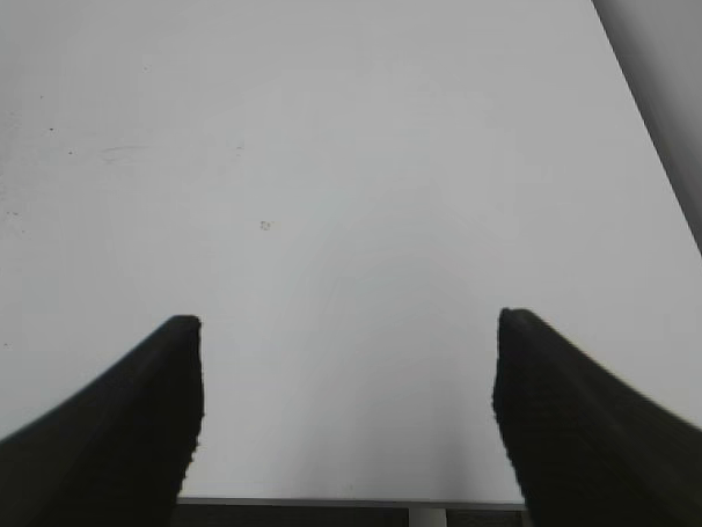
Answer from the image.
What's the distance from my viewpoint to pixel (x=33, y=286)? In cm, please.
37.8

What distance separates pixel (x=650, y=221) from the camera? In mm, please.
421

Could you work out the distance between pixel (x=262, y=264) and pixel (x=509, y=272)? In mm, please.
170

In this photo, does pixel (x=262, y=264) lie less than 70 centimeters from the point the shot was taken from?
Yes

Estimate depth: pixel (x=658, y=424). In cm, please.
7.8

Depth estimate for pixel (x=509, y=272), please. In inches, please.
15.5

